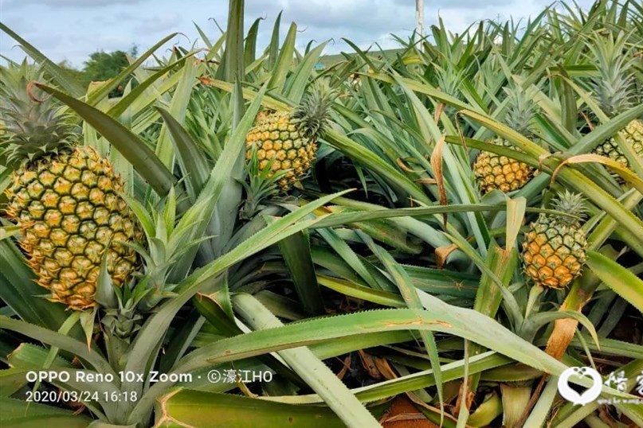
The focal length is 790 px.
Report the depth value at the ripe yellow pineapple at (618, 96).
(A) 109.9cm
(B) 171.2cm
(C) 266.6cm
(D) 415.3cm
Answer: B
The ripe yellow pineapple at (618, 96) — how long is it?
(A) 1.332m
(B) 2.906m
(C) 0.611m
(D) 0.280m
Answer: D
